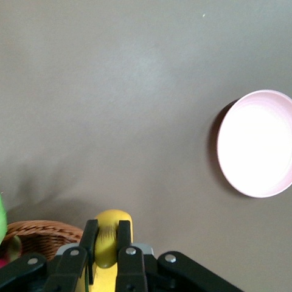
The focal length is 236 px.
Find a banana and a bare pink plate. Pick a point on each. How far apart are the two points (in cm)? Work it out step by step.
Banana: pixel (110, 217), depth ~ 16.6 cm
Bare pink plate: pixel (263, 143), depth ~ 45.0 cm
Gap across the image ~ 28.3 cm
Depth gap = 45.0 - 16.6 = 28.4 cm
Total distance = sqrt(gap across the image**2 + depth gap**2) = sqrt(28.3**2 + 28.4**2) = 40.1 cm
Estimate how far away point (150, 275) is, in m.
0.106
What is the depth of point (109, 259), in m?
0.133
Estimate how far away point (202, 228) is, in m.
0.438
